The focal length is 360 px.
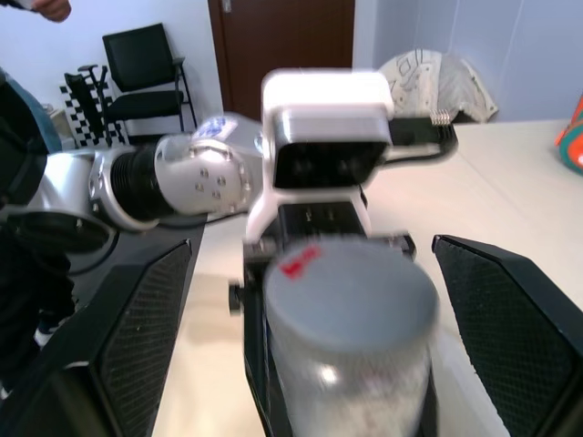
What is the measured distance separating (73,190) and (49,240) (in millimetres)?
40

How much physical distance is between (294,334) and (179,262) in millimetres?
34

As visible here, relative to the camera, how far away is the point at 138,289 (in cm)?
6.8

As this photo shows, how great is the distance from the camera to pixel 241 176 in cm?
23.0

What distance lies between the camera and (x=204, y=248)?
39.6 cm

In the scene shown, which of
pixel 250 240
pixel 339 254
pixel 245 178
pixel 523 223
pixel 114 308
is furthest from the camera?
pixel 523 223

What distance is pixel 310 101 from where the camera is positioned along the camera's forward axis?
0.120 m

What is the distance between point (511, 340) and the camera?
0.069 m

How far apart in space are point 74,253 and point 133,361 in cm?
24.7

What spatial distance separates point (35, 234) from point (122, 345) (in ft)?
0.795

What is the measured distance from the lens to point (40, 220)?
0.248 metres

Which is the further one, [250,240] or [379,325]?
[250,240]

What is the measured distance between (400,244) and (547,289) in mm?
90

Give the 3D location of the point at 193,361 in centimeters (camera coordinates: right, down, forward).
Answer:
(-7.4, 11.4, 27.9)

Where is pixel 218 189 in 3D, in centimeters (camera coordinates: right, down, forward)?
(-4.6, -1.7, 23.5)

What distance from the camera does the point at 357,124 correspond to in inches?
4.75

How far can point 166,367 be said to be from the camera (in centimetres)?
8.0

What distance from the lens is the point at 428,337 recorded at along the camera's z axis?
0.091 m

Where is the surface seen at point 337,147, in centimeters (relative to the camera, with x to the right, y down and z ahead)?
(1.7, -2.4, 12.4)

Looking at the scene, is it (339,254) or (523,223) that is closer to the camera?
(339,254)

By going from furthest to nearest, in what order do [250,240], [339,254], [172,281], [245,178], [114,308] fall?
1. [245,178]
2. [250,240]
3. [339,254]
4. [172,281]
5. [114,308]

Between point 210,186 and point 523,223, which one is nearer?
point 210,186
